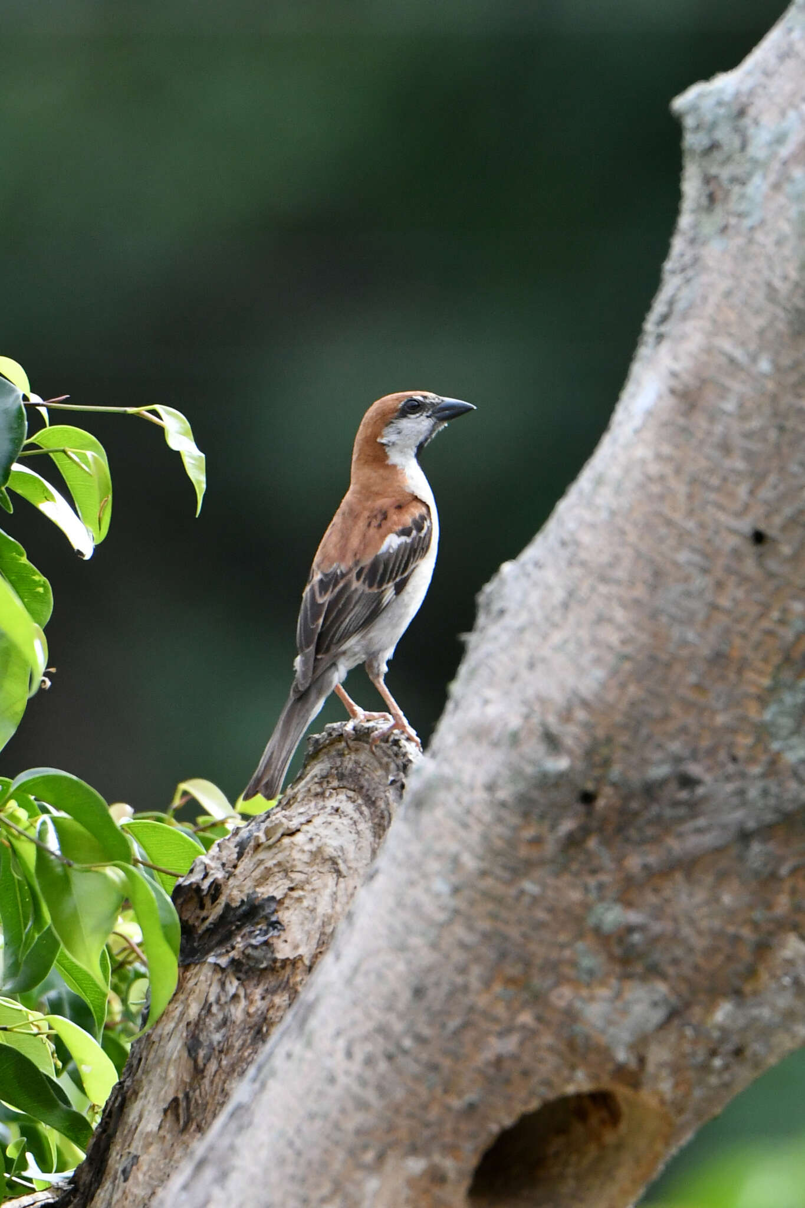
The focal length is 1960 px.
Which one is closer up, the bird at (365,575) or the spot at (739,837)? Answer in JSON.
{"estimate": "spot at (739,837)"}
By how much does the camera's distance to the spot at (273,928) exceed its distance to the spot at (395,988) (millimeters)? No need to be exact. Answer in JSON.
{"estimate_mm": 85}
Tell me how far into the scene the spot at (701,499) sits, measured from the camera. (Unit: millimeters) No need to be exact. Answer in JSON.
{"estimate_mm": 302}
